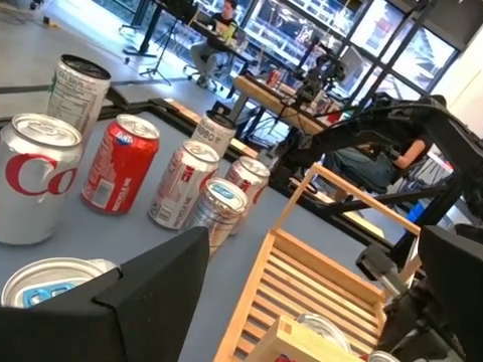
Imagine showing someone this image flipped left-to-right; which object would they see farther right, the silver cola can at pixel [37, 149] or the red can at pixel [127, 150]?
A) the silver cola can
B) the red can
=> A)
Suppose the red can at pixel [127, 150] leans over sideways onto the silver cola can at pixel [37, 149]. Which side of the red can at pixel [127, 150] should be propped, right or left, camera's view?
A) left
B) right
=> A)
